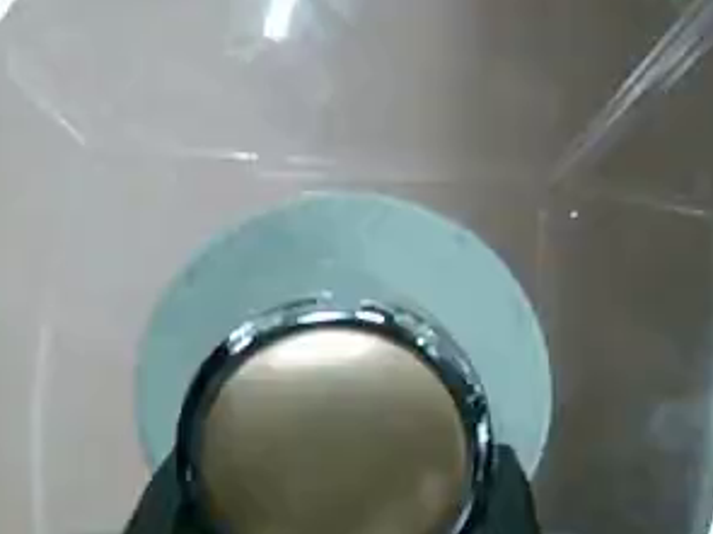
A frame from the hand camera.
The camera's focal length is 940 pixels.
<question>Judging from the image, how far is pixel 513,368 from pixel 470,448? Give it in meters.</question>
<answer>Best guess: 0.023 m.</answer>
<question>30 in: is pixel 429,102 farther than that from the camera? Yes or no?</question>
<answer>No</answer>
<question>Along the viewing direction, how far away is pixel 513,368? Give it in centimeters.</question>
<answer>Looks like 15.2 cm.</answer>
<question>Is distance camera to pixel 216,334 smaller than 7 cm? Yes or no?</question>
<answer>No</answer>
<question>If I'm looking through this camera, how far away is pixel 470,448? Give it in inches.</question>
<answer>The depth is 5.3 in.</answer>
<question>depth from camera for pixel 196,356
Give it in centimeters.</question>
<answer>I'd say 15.1 cm.</answer>
